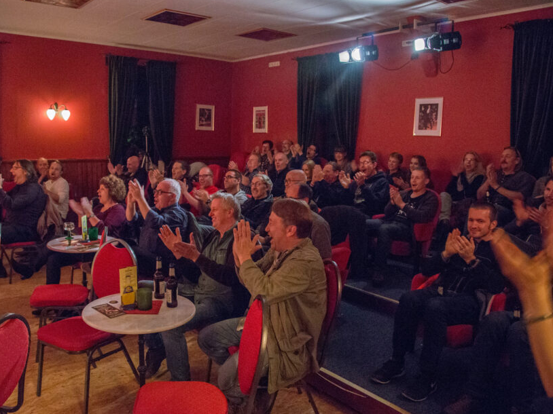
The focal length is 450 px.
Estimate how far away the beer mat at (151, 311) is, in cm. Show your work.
Edge pixels: (125, 311), (159, 311)
Actual size ≈ 20.5 cm
Size in the image = 159 - 125 = 34 px
Depth = focal length * actual size / size in the image = 450 * 20.5 / 34 = 271.3 cm
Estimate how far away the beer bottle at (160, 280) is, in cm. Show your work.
Edge pixels: (158, 257), (160, 299)
Actual size ≈ 27.2 cm
Size in the image = sqrt((160 - 158)^2 + (299 - 257)^2) = 42 px
Depth = focal length * actual size / size in the image = 450 * 27.2 / 42 = 291.4 cm
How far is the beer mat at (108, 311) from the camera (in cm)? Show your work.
Edge pixels: (92, 307), (124, 313)
Actual size ≈ 19.4 cm
Size in the image = sqrt((124 - 92)^2 + (313 - 307)^2) = 33 px
Depth = focal length * actual size / size in the image = 450 * 19.4 / 33 = 264.5 cm
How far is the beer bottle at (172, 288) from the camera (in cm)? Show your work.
Edge pixels: (171, 263), (171, 307)
Actual size ≈ 27.4 cm
Size in the image = 307 - 263 = 44 px
Depth = focal length * actual size / size in the image = 450 * 27.4 / 44 = 280.2 cm
